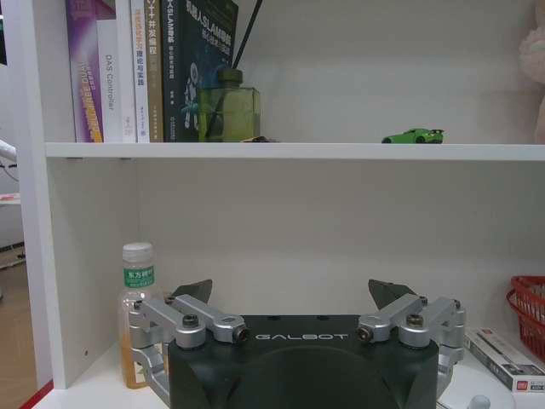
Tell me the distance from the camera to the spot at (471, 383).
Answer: 19.6 inches
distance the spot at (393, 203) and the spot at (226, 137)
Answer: 13.3 inches
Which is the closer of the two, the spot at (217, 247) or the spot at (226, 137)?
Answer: The spot at (226, 137)
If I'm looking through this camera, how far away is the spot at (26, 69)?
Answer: 16.4 inches
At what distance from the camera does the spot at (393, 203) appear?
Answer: 25.1 inches
